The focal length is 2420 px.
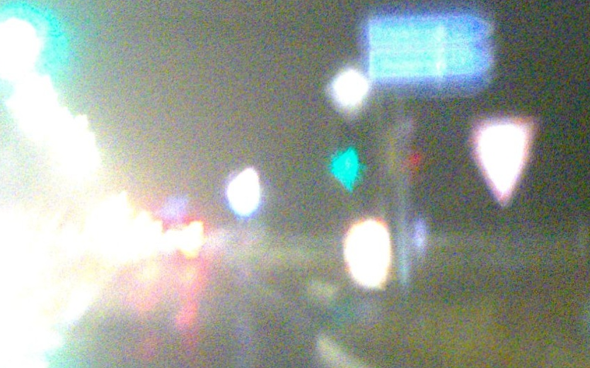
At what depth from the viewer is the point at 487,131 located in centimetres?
4937

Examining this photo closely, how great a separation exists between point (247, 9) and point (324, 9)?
1546 millimetres

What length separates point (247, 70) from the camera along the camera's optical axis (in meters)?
48.9

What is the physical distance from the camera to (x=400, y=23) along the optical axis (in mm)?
48821

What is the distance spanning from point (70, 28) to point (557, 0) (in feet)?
32.7

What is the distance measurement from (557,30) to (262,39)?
5.87 m

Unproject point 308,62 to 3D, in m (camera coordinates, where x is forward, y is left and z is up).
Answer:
(48.88, -0.27, 2.43)

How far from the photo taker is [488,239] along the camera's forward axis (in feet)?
161

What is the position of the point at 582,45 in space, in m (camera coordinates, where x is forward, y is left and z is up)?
(48.74, -5.73, 2.74)

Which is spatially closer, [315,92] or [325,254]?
[325,254]

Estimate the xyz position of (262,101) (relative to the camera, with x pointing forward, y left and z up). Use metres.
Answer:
(48.86, 0.65, 1.65)

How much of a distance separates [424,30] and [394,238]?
4531 mm

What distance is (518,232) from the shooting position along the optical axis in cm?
4927

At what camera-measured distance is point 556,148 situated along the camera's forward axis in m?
49.0

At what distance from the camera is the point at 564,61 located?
48.6 m

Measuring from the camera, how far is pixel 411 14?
48.8 m

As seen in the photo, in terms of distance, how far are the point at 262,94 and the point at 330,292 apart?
454cm

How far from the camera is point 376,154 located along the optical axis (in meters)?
48.9

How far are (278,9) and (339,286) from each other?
5.88 m
